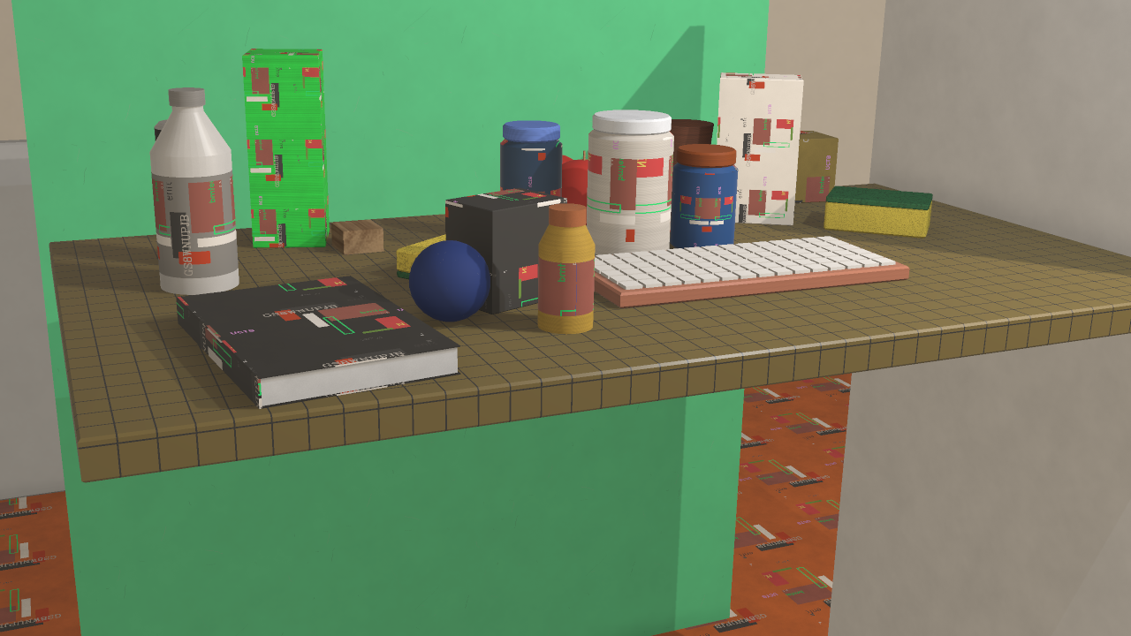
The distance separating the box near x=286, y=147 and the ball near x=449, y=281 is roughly 33 centimeters.
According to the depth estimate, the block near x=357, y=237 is 122 centimeters from the camera.
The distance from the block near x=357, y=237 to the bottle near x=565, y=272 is 33 centimeters.
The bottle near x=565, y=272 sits 97 centimeters from the camera.
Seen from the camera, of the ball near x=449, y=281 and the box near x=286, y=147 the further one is the box.
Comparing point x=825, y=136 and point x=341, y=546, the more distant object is point x=341, y=546.
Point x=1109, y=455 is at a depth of 133 centimeters.
